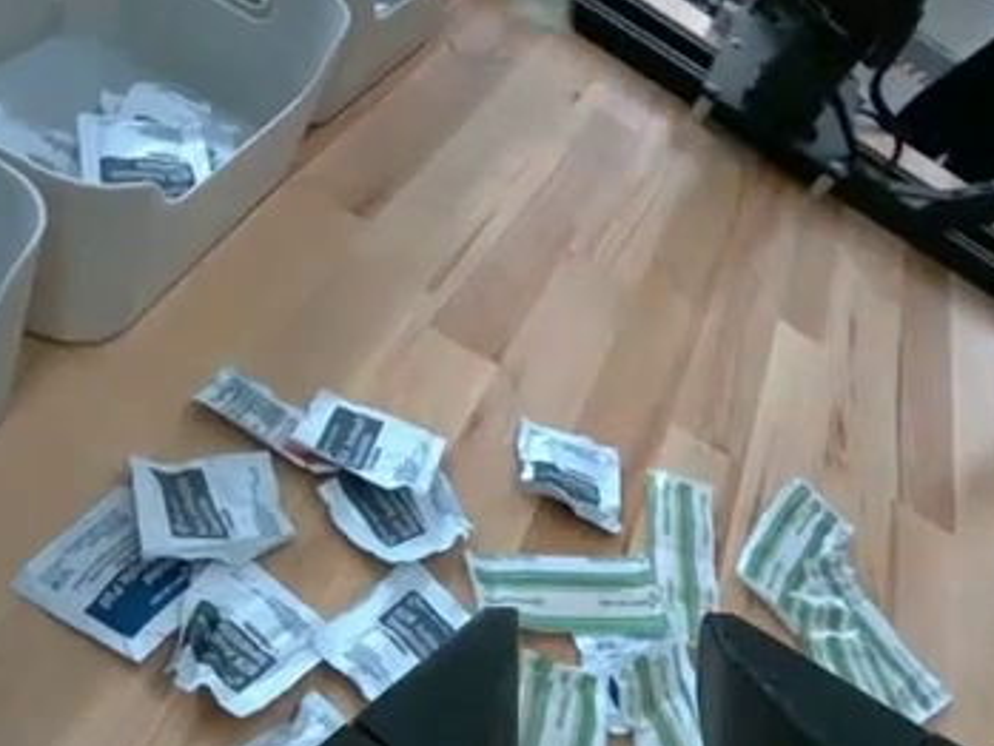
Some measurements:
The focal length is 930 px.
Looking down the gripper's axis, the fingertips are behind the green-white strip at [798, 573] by 302 mm.
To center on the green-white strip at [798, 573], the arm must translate right.
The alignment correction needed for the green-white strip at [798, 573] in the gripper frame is 112 mm right and 121 mm down.
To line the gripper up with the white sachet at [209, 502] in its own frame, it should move 126 mm left and 53 mm down.
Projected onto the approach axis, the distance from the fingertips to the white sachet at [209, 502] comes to 209 mm.
